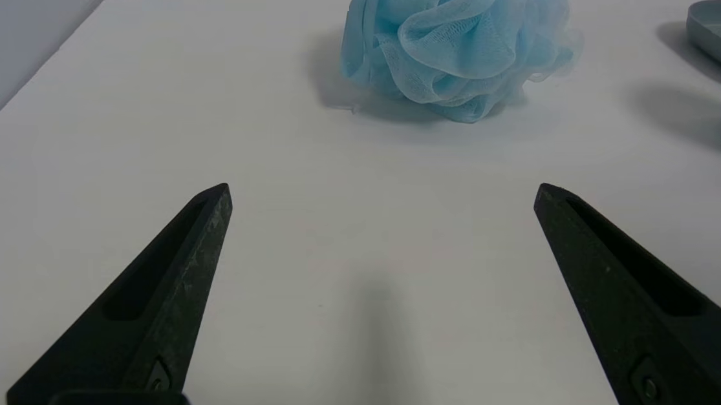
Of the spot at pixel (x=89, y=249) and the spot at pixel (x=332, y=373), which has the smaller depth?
the spot at pixel (x=332, y=373)
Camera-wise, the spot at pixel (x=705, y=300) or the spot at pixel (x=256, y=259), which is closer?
the spot at pixel (x=705, y=300)
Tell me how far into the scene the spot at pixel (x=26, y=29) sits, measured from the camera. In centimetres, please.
30.3 cm
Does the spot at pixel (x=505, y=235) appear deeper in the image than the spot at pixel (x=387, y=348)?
yes
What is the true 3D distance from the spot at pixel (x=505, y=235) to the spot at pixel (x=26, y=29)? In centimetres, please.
36.8 cm
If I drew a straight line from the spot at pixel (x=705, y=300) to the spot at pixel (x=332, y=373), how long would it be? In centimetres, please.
13.2 cm
